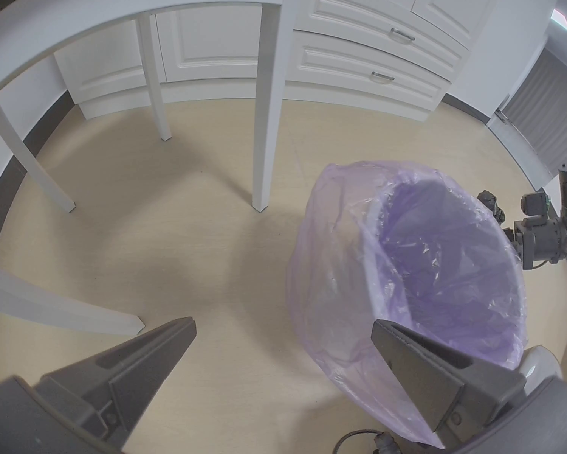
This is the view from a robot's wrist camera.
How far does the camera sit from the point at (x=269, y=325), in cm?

31

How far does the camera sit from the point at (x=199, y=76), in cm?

53

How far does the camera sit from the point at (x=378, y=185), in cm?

16

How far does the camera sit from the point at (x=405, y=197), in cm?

18

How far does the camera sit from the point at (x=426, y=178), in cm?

17

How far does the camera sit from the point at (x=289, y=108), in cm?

65

